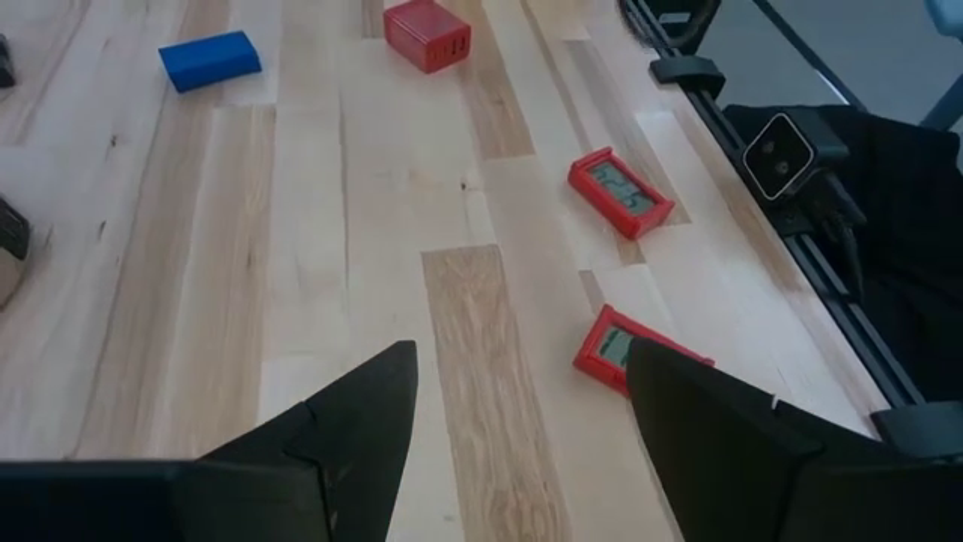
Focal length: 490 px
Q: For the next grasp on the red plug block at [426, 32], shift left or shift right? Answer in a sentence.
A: Measured against the claw, the red plug block at [426, 32] lies left.
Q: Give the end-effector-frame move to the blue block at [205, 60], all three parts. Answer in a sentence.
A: Measured from the fingertips in the gripper frame, the blue block at [205, 60] lies 214 mm to the left, 82 mm up and 285 mm forward.
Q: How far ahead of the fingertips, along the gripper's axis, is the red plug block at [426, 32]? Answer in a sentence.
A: The axial distance from the jaws to the red plug block at [426, 32] is 319 mm.
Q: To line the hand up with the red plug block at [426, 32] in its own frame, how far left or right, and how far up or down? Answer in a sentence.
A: Move the gripper 56 mm to the left and 104 mm up.
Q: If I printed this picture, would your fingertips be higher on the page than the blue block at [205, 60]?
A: No.
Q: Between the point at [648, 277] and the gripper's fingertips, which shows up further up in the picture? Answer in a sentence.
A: The point at [648, 277] is further up in the picture.
